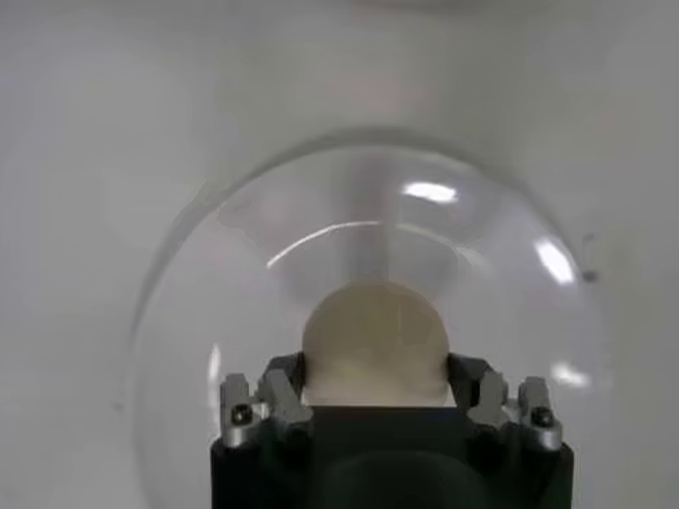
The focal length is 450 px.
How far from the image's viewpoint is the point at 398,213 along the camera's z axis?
30.4 cm

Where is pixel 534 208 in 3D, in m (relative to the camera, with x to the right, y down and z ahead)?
(0.147, -0.035, 0.336)

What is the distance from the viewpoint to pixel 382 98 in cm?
32.7

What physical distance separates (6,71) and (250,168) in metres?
0.168

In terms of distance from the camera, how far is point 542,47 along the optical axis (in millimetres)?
344

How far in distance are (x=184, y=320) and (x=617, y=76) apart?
37.3 centimetres

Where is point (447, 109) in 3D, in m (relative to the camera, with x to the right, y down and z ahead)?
(0.080, -0.107, 0.332)

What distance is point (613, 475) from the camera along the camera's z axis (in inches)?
13.08

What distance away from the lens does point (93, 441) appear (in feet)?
0.960

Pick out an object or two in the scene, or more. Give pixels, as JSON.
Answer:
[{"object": "baozi", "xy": [375, 343]}]

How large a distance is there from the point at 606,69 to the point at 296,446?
0.368 metres

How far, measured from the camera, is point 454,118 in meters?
0.332

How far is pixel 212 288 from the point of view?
0.298m

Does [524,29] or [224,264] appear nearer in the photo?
[224,264]

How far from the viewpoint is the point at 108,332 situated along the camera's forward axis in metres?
0.298

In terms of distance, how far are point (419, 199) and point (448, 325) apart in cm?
9.1

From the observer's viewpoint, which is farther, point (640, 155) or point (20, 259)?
point (640, 155)
